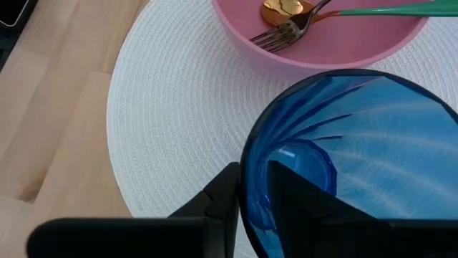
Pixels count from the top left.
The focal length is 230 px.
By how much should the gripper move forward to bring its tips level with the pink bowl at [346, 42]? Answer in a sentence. In the gripper's forward direction, the gap from the tips to the pink bowl at [346, 42] measures 123 mm.
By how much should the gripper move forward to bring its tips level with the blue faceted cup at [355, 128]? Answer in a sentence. In the gripper's forward direction, the gap from the tips to the blue faceted cup at [355, 128] measures 23 mm.
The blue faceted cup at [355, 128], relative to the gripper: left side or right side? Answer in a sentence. In the photo, the blue faceted cup at [355, 128] is found to the right of the gripper.
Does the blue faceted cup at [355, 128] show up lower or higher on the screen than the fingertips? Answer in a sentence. The blue faceted cup at [355, 128] is higher in the image.
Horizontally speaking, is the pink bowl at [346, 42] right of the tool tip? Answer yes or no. yes
